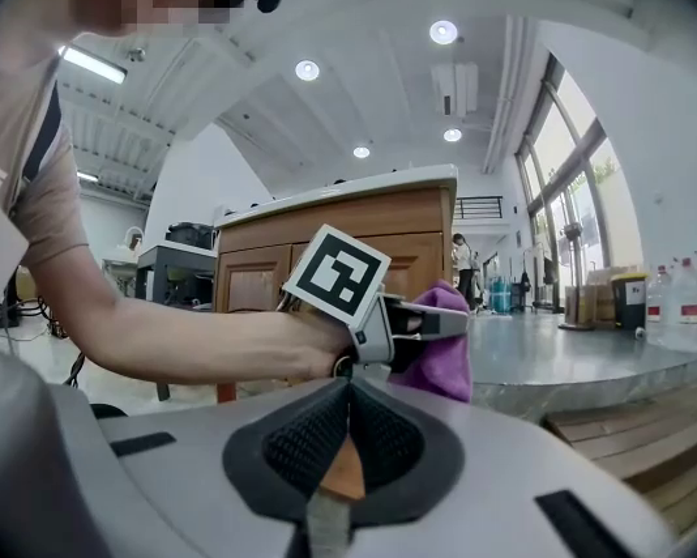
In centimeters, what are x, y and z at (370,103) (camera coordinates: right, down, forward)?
(62.8, -520.0, 473.9)

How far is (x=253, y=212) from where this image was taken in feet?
1.404

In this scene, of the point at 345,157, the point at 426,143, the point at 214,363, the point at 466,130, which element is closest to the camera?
the point at 214,363

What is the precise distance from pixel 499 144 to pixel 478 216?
226.0 cm

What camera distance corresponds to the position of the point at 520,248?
4.199 meters

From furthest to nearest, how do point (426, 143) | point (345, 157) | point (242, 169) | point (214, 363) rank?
point (345, 157)
point (426, 143)
point (242, 169)
point (214, 363)

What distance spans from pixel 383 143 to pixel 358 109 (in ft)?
5.296

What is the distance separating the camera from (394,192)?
1.001ft

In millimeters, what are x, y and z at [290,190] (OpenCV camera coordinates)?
(-2506, -3844, 7954)

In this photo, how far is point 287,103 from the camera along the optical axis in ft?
15.494

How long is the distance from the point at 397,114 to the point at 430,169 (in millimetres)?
6939

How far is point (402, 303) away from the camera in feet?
0.566

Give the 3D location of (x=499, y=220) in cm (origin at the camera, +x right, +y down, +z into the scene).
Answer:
(457.8, -181.3, 502.5)

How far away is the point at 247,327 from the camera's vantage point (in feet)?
0.529

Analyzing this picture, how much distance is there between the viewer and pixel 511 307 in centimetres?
401.7

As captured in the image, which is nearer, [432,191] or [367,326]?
[367,326]

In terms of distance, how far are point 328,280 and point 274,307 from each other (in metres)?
0.281

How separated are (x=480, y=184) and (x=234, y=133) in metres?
8.656

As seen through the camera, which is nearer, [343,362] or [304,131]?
[343,362]

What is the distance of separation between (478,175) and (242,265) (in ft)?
25.019

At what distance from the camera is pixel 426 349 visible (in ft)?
0.689

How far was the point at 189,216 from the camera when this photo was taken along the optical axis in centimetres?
283.4

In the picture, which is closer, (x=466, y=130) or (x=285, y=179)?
(x=466, y=130)
